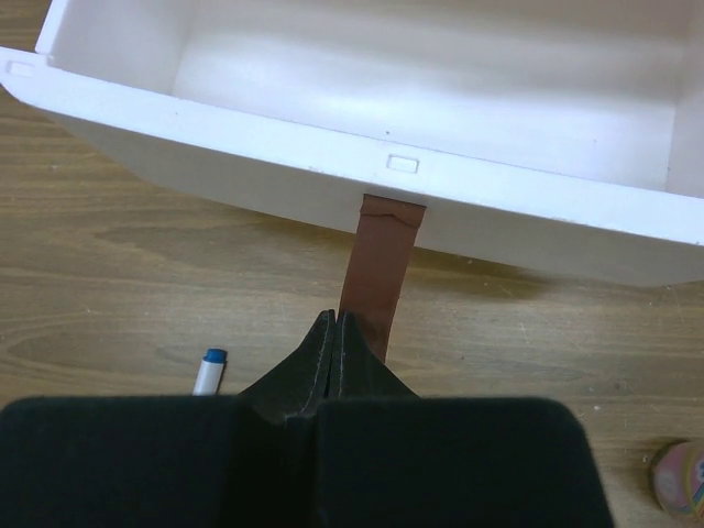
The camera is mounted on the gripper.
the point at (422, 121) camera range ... 218 mm
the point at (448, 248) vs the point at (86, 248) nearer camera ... the point at (448, 248)
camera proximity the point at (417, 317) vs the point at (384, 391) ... the point at (384, 391)
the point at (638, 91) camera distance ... 211 mm
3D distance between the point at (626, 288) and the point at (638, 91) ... 116 mm
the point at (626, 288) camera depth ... 264 mm
